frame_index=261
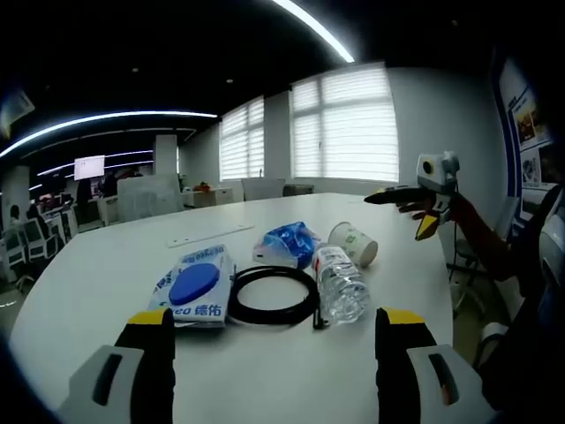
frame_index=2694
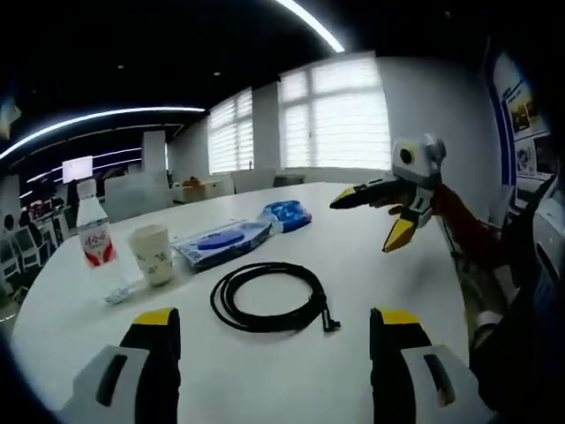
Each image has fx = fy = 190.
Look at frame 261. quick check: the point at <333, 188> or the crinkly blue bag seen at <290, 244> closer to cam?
The crinkly blue bag seen at <290, 244>
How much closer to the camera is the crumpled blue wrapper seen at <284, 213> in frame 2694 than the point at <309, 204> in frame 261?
0.62 metres
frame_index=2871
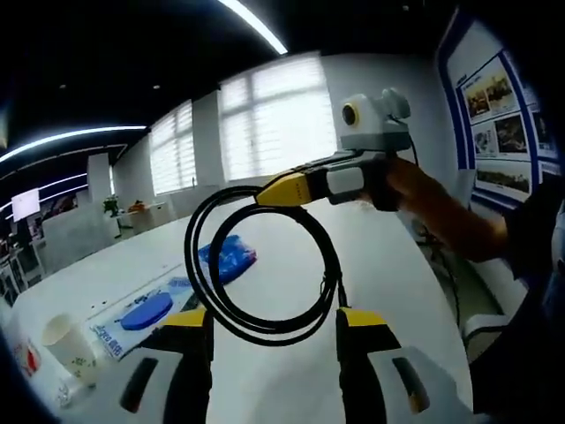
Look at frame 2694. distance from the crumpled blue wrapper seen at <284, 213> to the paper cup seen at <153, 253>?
0.33 metres
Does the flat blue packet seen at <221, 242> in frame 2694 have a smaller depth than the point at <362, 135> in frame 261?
Yes
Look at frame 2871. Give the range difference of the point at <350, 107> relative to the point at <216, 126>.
-2.38 metres
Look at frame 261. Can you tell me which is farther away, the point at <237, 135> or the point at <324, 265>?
The point at <237, 135>
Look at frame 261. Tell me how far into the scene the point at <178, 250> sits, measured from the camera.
0.41 metres
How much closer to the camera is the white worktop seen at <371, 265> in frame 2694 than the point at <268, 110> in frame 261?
2.76 metres
